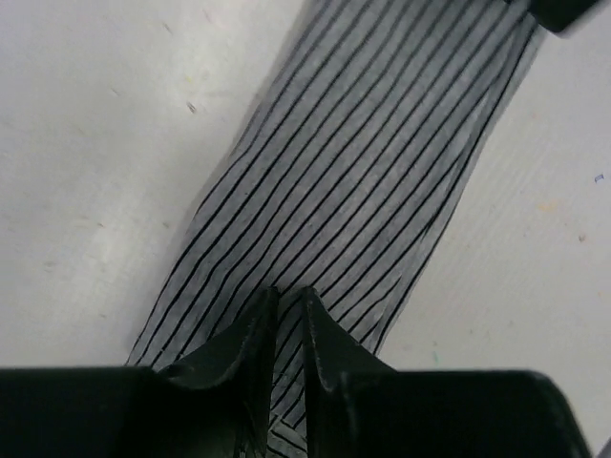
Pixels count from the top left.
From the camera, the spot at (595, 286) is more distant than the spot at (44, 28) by 0.084 metres.
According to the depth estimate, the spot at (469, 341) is 0.189 metres from the camera.
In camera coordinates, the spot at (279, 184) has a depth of 0.149 metres.
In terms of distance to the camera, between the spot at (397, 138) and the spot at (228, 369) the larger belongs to the spot at (397, 138).
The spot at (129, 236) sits 0.138 metres from the camera.
